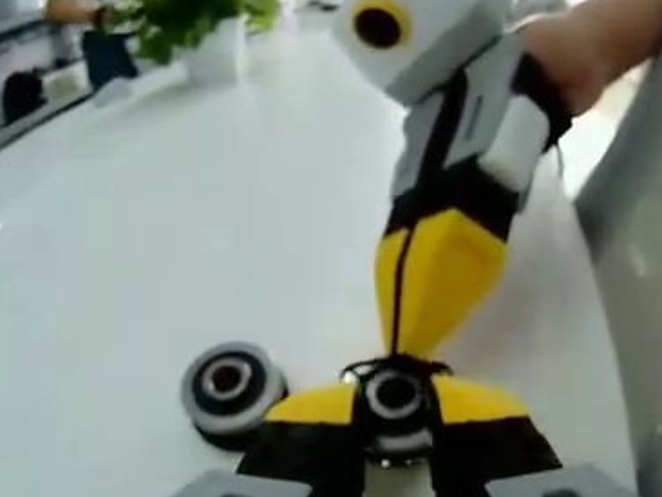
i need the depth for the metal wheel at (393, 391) 124 millimetres.
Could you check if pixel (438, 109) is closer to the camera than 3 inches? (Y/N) N.
